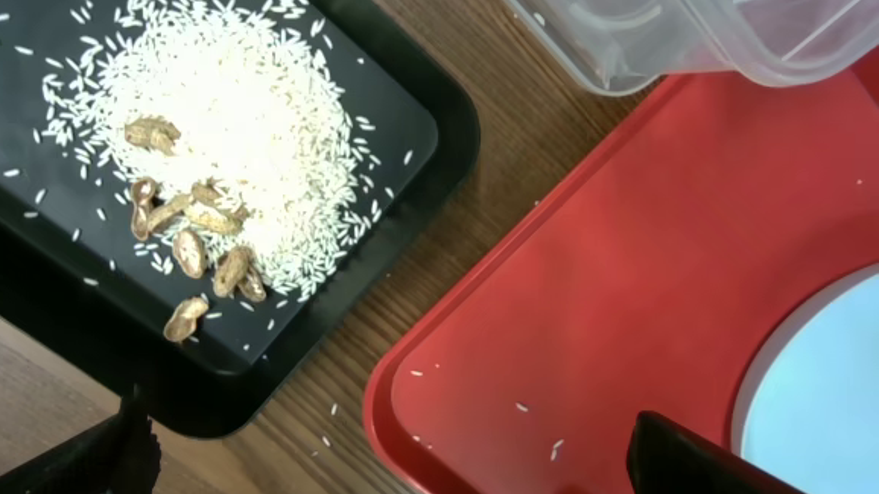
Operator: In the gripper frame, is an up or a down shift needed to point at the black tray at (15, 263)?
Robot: The gripper should go down.
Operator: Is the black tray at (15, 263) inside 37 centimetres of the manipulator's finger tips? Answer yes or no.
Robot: yes
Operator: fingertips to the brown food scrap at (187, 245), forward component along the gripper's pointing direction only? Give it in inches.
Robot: Still 5.3 inches.
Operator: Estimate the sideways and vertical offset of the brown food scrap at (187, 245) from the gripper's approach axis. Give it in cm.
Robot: You'd move 9.3 centimetres left and 2.0 centimetres down.
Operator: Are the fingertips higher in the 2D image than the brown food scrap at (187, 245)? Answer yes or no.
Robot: No.
